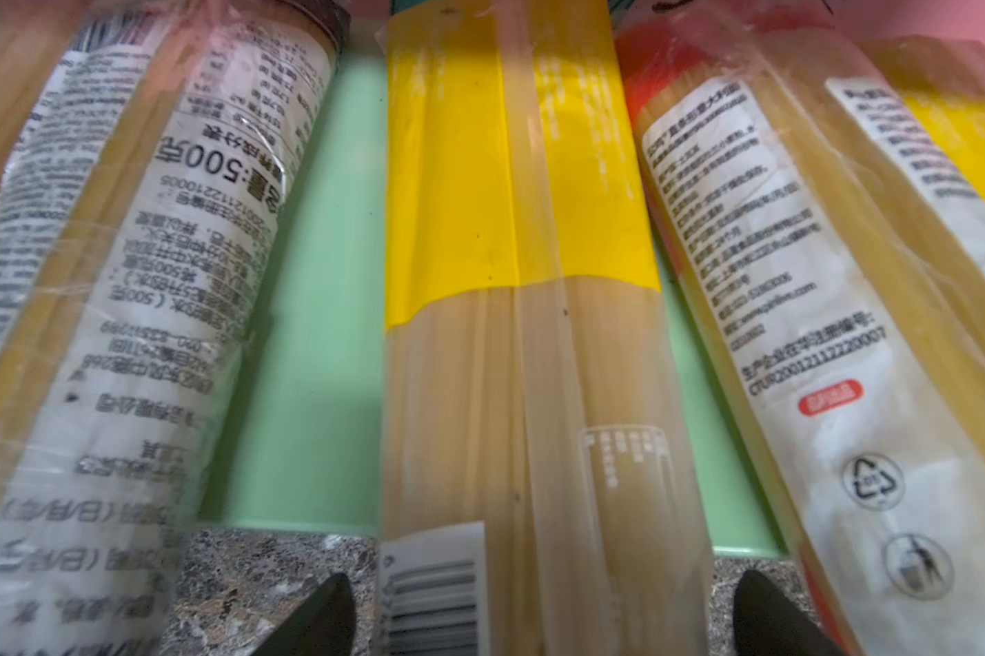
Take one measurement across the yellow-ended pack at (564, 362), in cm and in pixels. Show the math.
True size: about 6.8 cm
Edges: (386, 362), (674, 362)
Size in pixels = 674 - 386 = 288 px
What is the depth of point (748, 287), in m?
0.121
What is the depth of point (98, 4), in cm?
14.8
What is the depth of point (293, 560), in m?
0.223
